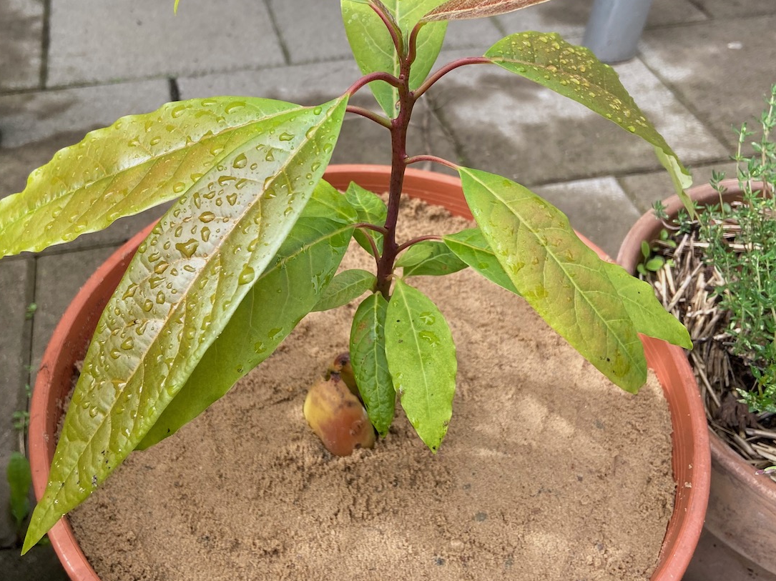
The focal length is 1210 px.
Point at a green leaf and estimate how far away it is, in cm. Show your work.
Pixel: (185, 296)
Opposite edges: (24, 547), (340, 97)
Span in the image = √((340 − 24)² + (547 − 97)²) = 550 px
Actual span ≈ 22.7 cm
Distance = focal length × actual span ÷ span in the image = 1210 × 22.7 ÷ 550 = 49.9 cm
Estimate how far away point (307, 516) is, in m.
0.693
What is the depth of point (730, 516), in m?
0.717
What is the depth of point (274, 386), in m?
0.765
